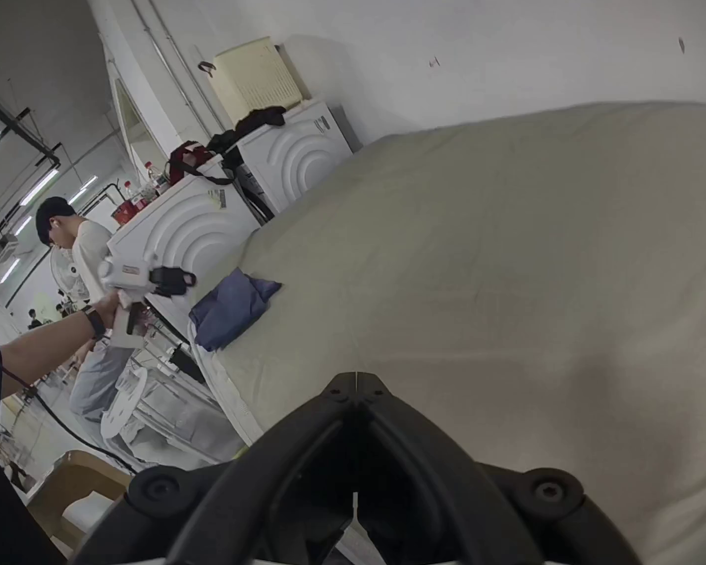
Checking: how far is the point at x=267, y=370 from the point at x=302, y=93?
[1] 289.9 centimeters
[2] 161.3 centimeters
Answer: 2
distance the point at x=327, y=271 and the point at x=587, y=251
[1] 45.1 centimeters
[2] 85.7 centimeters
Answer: 1
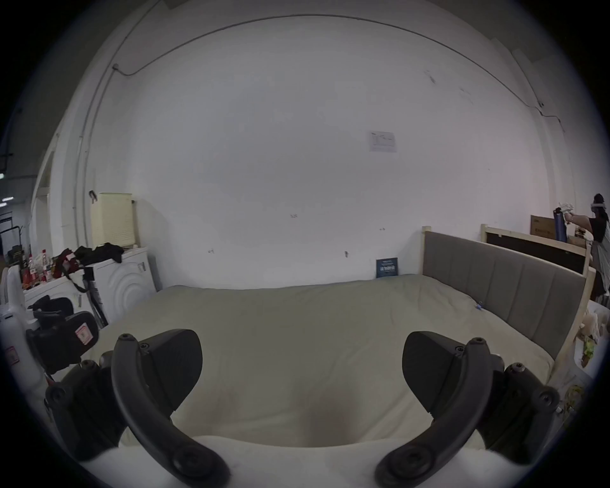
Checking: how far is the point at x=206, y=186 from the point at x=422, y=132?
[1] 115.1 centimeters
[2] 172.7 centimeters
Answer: 2
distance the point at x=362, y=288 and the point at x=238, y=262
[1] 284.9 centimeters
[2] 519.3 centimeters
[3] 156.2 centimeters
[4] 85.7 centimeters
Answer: 4
